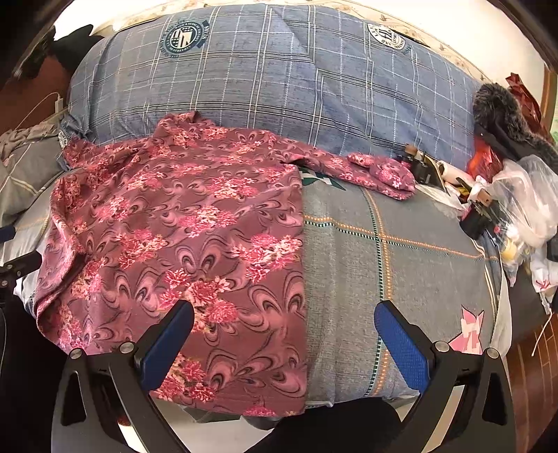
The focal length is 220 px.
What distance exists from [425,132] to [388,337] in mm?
574

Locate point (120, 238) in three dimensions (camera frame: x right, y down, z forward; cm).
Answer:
(-19.0, 0.3, 20.3)

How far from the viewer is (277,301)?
0.615 ft

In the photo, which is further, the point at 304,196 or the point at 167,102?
the point at 167,102

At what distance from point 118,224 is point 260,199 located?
19.0cm

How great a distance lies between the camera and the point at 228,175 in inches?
12.12

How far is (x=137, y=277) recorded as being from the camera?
0.600ft

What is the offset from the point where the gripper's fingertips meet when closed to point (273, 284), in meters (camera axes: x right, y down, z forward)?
(-0.007, 0.009, 0.069)

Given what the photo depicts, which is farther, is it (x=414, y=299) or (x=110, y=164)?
(x=110, y=164)

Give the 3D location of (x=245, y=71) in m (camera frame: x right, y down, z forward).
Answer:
(-0.079, -0.376, 0.381)

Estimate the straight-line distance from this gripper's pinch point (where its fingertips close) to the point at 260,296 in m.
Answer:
0.065

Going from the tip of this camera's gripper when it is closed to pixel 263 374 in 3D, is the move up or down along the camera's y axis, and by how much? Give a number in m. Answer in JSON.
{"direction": "down", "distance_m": 0.076}

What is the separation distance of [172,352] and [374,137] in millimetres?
562

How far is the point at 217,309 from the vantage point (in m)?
0.177

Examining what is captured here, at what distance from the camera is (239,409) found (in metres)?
0.130

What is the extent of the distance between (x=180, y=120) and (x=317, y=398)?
0.556 metres

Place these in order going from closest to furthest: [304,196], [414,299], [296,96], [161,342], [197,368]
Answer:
[161,342] < [197,368] < [414,299] < [304,196] < [296,96]

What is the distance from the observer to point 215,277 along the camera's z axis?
196 mm

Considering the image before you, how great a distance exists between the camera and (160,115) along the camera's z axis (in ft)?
1.451

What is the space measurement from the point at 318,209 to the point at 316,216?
0.016 meters

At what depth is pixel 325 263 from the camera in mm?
221

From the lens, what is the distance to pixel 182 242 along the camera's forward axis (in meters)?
0.216

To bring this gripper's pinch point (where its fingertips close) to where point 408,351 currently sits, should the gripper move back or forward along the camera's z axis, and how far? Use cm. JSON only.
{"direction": "back", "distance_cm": 6.4}

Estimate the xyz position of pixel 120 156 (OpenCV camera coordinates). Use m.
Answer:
(-0.315, -0.157, 0.315)

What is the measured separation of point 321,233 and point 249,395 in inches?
7.32

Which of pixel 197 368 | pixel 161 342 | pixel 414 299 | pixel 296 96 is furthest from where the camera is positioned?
pixel 296 96

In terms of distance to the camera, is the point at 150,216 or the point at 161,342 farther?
the point at 150,216
